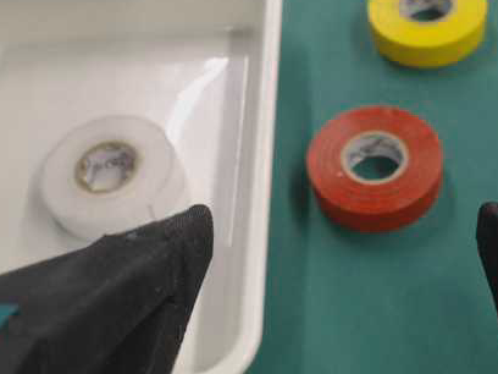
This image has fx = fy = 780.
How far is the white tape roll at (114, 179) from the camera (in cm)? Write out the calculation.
True size ~ 7.6 cm
Opposite edges: (42, 198), (174, 153)
Apparent size = sqrt((174 - 42)**2 + (198 - 153)**2) = 139 px
Distance = focal length * true size / apparent size = 780 * 7.6 / 139 = 42.6 cm
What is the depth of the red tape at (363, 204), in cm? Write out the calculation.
True size ~ 7.2 cm
Opposite edges: (308, 169), (441, 169)
Apparent size = 441 - 308 = 133 px
Distance = focal length * true size / apparent size = 780 * 7.2 / 133 = 42.2 cm
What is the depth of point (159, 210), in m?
0.431
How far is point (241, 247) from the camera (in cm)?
42.0
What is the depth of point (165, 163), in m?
0.436
